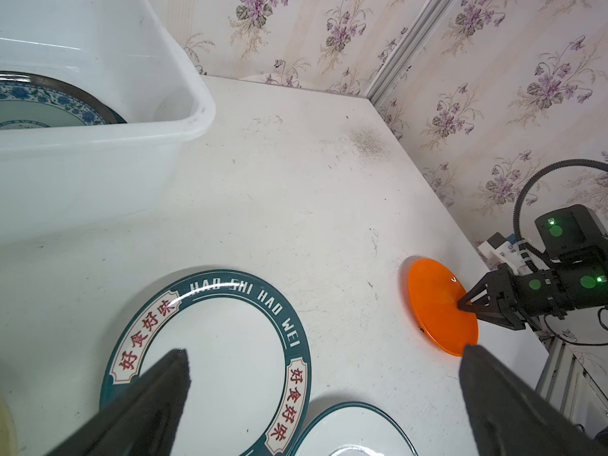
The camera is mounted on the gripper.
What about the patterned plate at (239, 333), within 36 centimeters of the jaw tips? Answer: Yes.
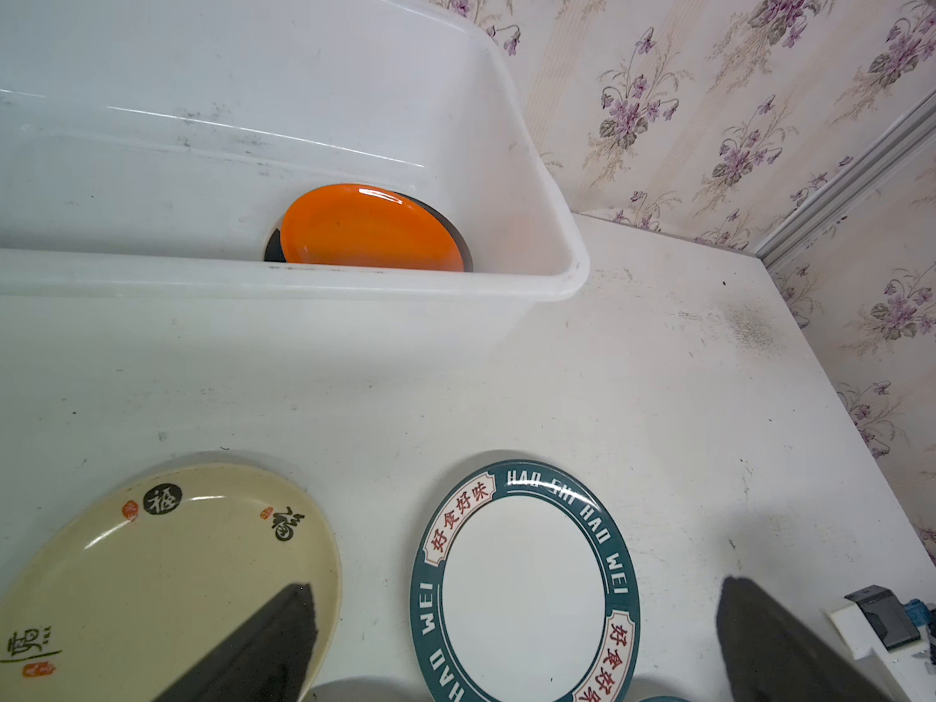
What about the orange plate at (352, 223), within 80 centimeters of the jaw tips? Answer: Yes.
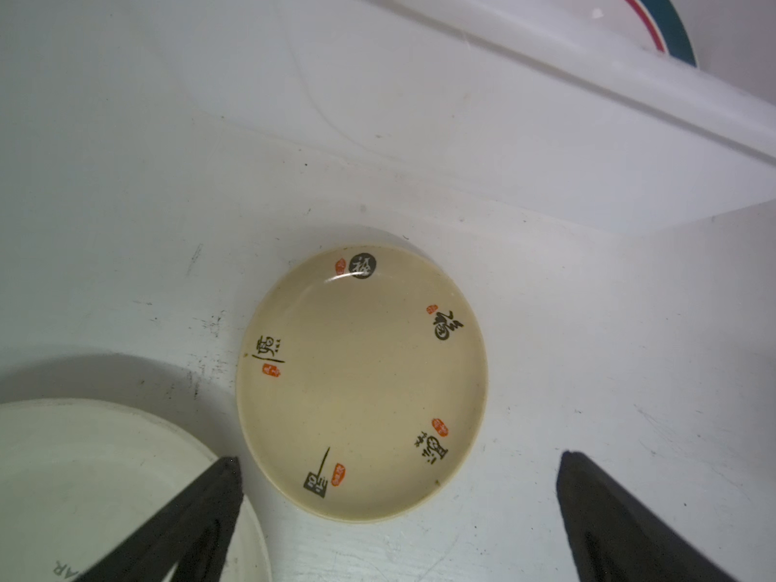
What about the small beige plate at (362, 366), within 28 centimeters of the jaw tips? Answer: Yes.
